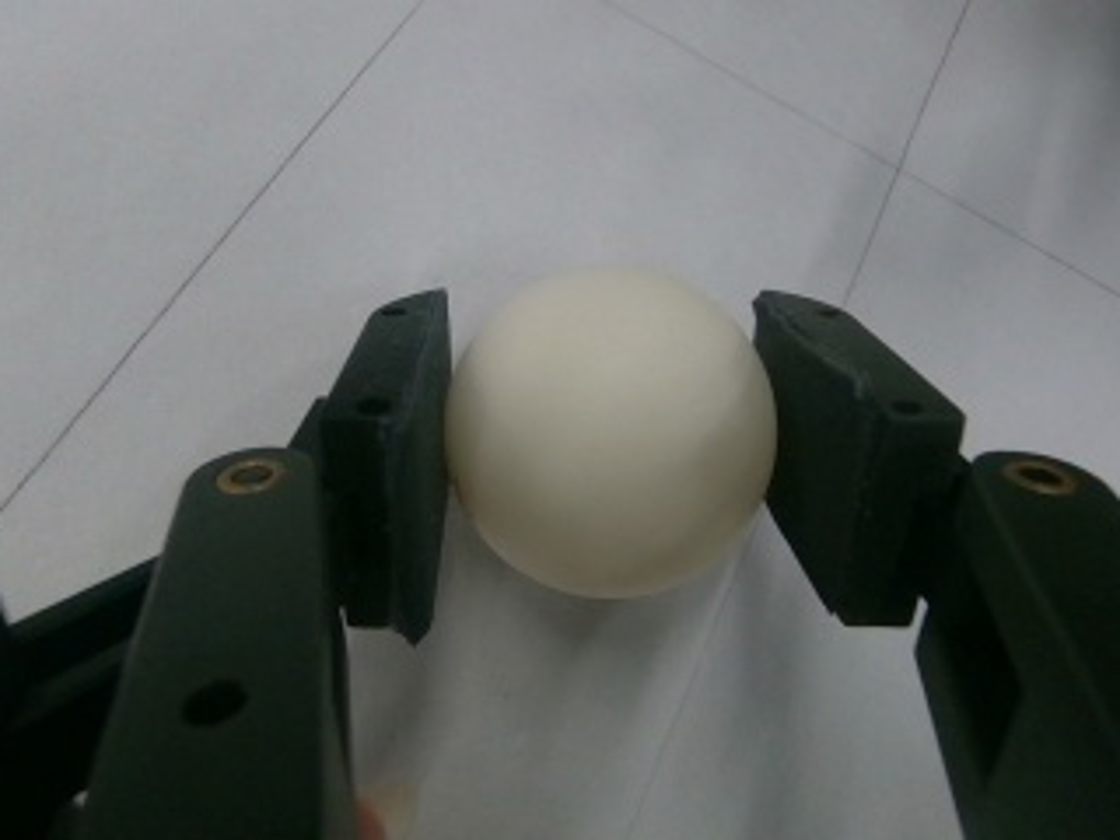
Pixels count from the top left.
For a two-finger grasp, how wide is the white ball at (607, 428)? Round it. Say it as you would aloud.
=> Four centimetres.
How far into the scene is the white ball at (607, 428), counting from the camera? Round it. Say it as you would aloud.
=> Nine centimetres.
